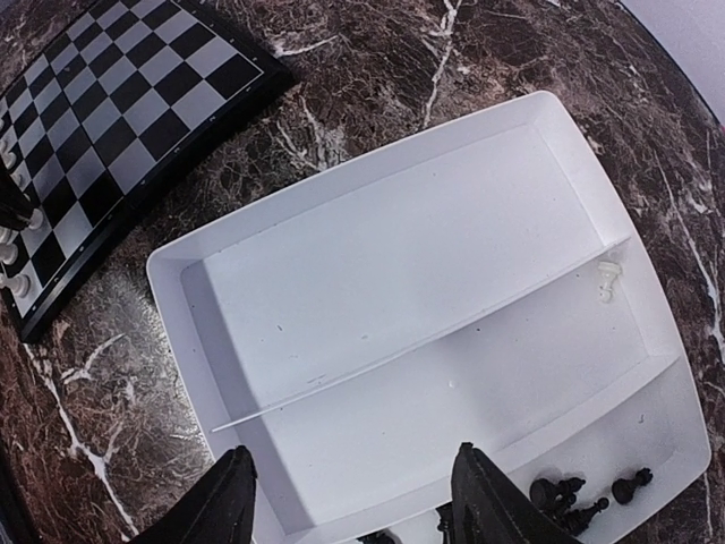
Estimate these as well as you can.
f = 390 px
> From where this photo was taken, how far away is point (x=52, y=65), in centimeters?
26.7 centimeters
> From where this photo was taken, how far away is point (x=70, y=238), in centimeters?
22.7 centimeters
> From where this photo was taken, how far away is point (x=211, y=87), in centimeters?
24.0 centimeters
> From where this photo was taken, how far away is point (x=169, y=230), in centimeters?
23.9 centimeters
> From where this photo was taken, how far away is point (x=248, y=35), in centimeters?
26.8 centimeters
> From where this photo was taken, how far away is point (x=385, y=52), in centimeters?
25.5 centimeters
